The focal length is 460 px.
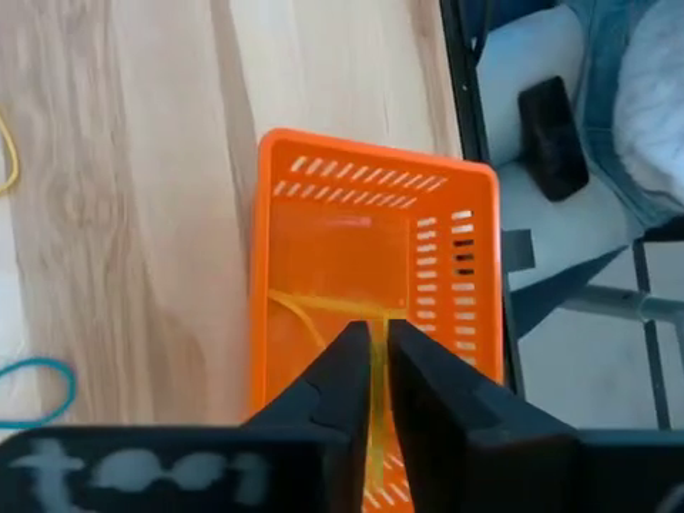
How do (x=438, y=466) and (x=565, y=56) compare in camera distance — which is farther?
(x=565, y=56)

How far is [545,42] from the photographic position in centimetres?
55.8

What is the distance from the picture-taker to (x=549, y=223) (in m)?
0.61

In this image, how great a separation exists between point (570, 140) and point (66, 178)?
0.57m

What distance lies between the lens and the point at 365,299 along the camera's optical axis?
24.2cm

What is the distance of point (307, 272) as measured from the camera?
0.23m

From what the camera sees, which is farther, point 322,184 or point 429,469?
point 322,184

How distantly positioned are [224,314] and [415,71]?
177 mm

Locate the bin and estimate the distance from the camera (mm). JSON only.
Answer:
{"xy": [374, 257], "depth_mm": 246}

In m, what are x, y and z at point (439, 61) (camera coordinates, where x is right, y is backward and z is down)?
(0.059, -0.281, -0.118)

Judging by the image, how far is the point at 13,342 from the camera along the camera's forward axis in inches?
6.96

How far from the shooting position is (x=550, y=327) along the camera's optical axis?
55.24 inches

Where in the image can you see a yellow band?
[374, 415]

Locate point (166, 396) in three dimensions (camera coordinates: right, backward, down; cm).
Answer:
(-7.6, -19.9, 6.1)

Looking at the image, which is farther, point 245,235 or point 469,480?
point 245,235

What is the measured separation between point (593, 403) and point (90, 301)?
64.27 inches

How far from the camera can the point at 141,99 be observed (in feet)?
0.67

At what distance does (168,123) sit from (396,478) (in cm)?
19.2

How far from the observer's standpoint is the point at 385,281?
24.7 centimetres
